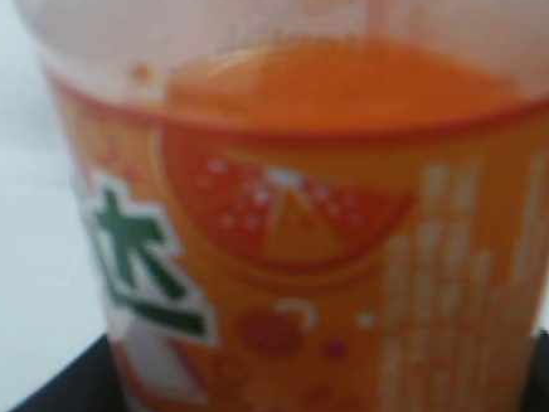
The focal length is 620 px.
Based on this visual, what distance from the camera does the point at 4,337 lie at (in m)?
0.25

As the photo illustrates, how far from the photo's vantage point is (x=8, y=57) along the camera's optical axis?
465mm

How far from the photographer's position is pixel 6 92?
1.379 ft

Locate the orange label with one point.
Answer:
(334, 287)

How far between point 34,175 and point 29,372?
0.437ft

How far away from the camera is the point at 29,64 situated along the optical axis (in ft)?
1.49

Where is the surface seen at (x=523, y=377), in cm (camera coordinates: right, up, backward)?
(3.7, -2.5, -9.2)

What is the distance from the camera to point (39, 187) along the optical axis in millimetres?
331

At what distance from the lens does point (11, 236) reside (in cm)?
30.0

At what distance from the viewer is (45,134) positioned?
37.4 cm

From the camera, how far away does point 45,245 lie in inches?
11.53

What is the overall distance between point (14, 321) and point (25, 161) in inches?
4.76

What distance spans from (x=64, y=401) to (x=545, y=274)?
219 mm

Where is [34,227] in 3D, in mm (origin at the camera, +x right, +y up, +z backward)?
(-113, -10, -304)

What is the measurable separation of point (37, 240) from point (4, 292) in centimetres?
3.3
